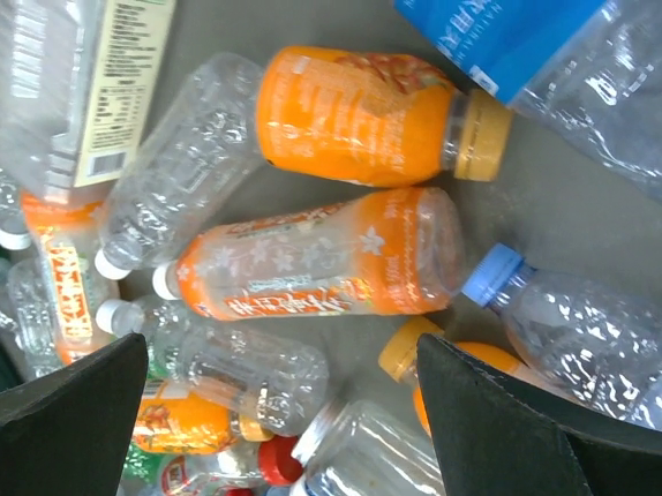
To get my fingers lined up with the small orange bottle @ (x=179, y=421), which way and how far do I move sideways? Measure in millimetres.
left: 86
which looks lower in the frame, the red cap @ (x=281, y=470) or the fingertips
the red cap @ (x=281, y=470)
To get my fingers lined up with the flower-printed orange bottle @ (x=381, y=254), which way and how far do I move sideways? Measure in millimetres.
right: 46
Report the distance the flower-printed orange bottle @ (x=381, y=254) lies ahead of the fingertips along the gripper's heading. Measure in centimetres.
6.7
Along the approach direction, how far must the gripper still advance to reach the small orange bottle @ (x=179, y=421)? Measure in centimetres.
6.3
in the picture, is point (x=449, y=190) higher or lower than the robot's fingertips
higher
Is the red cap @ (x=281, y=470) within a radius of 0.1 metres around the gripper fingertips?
nope
